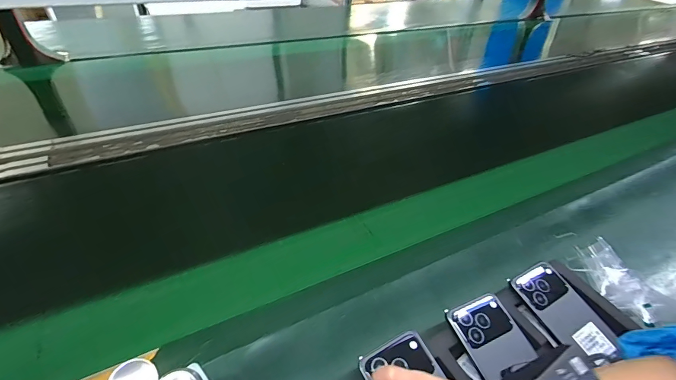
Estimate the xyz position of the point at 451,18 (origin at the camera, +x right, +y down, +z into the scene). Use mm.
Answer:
(544, -819, 1636)

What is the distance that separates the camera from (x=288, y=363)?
39.8 centimetres

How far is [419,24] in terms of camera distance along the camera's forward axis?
1804 millimetres

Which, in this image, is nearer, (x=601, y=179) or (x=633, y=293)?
(x=633, y=293)

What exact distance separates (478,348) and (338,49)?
65.33 inches

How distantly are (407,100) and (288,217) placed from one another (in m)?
0.448

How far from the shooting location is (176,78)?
2419 mm

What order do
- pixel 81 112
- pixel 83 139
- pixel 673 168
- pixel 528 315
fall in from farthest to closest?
pixel 81 112, pixel 673 168, pixel 83 139, pixel 528 315

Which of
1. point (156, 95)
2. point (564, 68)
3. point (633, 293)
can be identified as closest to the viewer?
point (633, 293)

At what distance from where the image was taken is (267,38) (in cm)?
244.4

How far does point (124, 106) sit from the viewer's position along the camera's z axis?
7.425 feet

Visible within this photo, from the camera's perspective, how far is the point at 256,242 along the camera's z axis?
92.9 cm

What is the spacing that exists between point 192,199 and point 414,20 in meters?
1.539

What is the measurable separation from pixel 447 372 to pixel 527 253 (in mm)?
276

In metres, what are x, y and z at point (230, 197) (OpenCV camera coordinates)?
(-0.277, 0.018, 0.881)

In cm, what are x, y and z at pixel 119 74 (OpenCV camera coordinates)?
(-140.9, -74.7, 220.4)

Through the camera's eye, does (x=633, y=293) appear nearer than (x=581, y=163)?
Yes

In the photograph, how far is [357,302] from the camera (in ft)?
1.497

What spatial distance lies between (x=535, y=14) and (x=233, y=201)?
1701 mm

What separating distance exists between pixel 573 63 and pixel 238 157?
57.86 inches

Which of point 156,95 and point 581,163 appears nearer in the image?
point 581,163

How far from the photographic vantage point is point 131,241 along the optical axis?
0.754m

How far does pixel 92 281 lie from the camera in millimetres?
692
